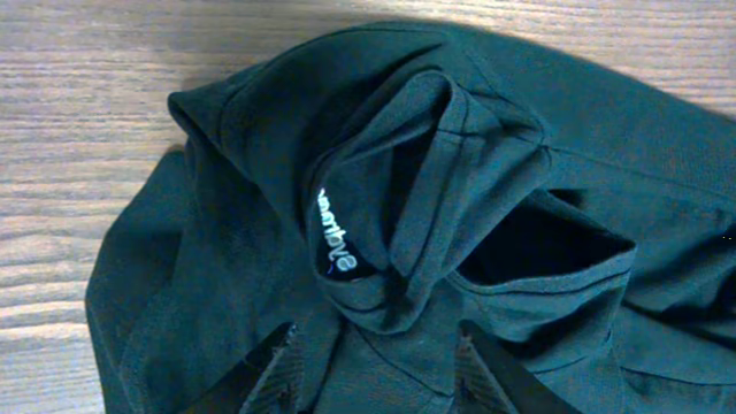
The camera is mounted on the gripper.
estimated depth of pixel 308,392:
19.2 centimetres
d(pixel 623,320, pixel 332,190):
20.9 centimetres
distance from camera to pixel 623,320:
23.6 centimetres
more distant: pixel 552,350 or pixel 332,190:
Pixel 552,350
